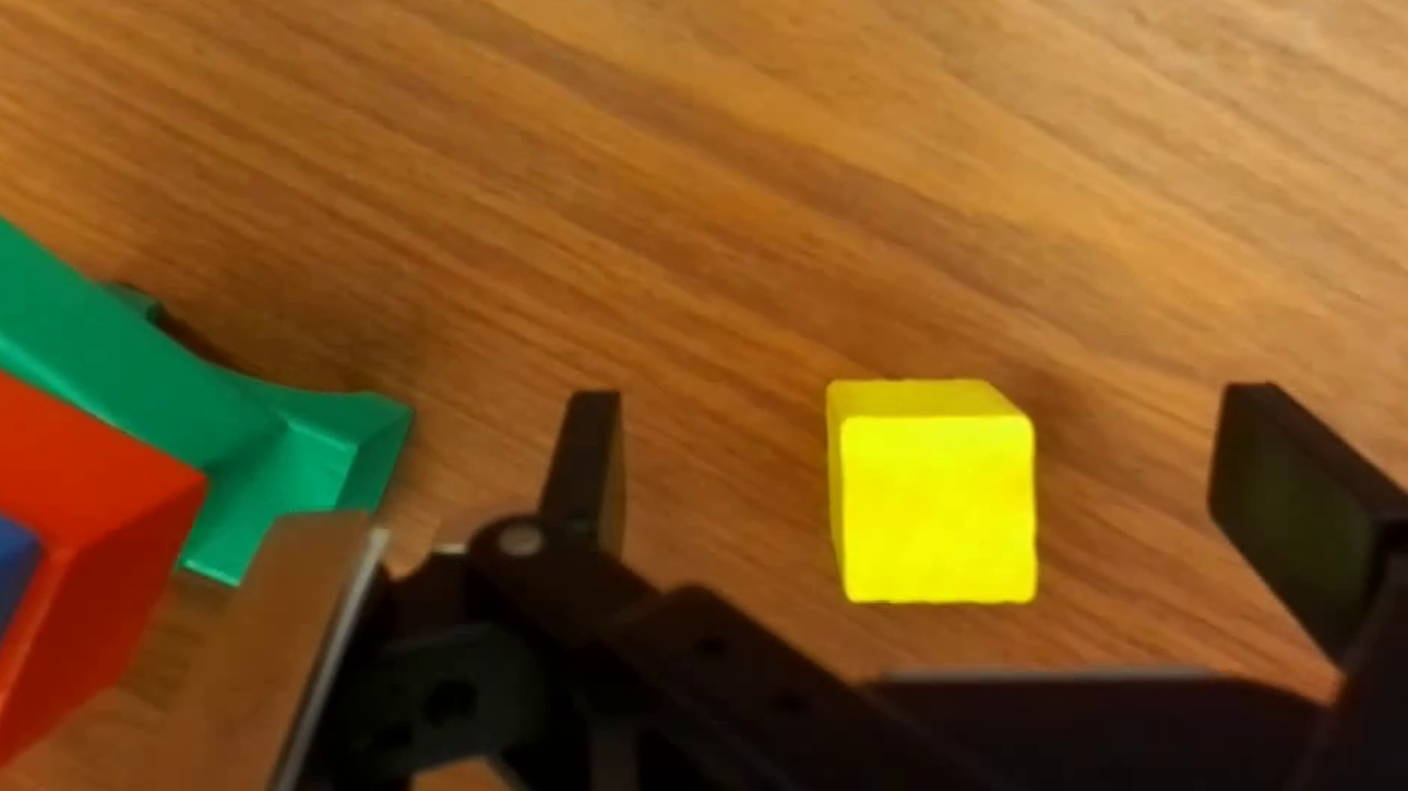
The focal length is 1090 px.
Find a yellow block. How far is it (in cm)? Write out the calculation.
Position in the image: (937, 507)
Opposite edges: (829, 491), (1034, 491)
Size in pixels = 1034 − 829 = 205 px
True size ≈ 3.1 cm
Depth = focal length × true size / size in pixels = 1090 × 3.1 / 205 = 16.5 cm
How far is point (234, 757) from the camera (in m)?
0.081
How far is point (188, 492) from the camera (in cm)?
13.8
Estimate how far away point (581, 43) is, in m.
0.190
